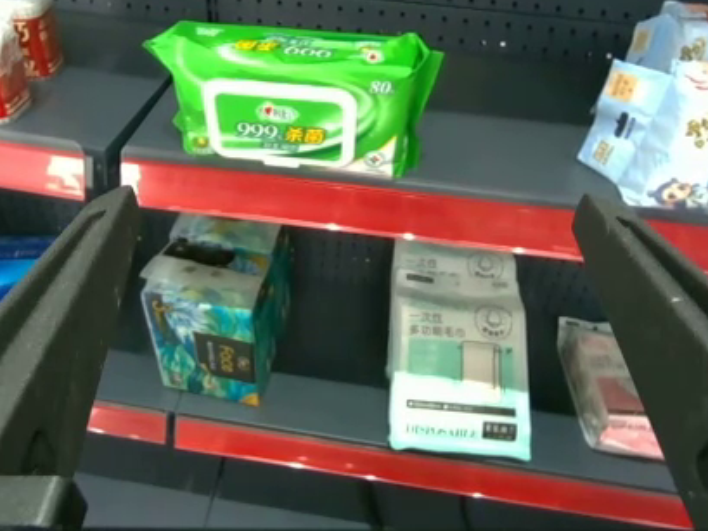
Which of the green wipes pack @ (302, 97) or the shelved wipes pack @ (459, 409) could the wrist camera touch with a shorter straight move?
The green wipes pack
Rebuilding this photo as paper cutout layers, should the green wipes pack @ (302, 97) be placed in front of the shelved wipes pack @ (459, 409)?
Yes
